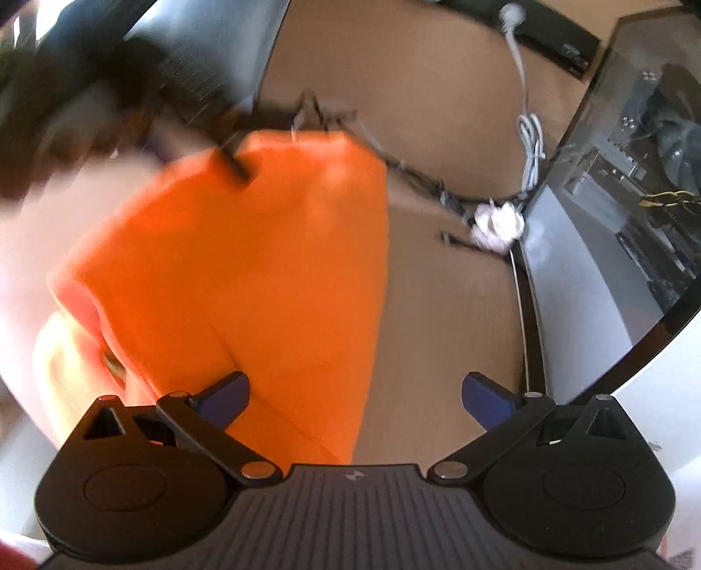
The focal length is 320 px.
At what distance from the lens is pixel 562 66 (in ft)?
1.06

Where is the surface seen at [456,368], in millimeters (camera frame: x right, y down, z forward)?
(96, 46, 285)

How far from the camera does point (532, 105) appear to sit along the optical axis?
39.0cm

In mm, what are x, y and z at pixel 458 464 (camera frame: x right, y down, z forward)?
(23, 31, 63)

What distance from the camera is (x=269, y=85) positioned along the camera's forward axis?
1.537 ft

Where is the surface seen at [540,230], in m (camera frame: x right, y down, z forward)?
(0.246, -0.108, 0.374)

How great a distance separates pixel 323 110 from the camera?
485mm

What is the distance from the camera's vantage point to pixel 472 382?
12.5 cm

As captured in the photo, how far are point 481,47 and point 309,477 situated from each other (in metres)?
0.56

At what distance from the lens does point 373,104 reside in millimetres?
464

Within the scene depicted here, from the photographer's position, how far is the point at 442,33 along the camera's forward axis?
35.9 cm

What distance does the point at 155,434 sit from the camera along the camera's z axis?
0.08m

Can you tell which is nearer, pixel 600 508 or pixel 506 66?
pixel 600 508

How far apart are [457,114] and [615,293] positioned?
378 millimetres

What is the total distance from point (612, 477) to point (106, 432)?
0.406 feet

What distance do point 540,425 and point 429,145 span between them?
0.52 metres

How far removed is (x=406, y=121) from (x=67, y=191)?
500 mm

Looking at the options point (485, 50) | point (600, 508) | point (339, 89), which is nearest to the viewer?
point (600, 508)

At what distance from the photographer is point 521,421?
0.257 feet

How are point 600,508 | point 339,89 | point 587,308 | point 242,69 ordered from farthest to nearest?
point 339,89 → point 242,69 → point 587,308 → point 600,508

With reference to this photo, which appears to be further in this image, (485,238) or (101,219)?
(485,238)

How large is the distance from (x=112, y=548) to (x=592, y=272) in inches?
13.59

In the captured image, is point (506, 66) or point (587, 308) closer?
point (587, 308)
